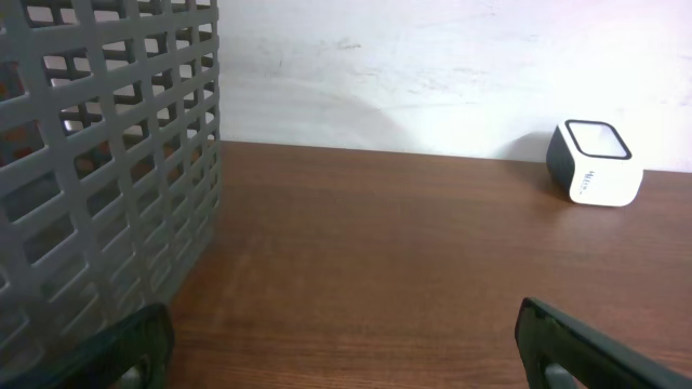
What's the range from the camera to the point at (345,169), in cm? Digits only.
55.8

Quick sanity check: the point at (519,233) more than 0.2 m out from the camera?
yes

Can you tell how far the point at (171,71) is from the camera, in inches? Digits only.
9.5

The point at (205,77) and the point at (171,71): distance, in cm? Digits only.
6.4

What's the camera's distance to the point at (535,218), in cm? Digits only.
45.9

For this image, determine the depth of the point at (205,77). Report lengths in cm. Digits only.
30.3

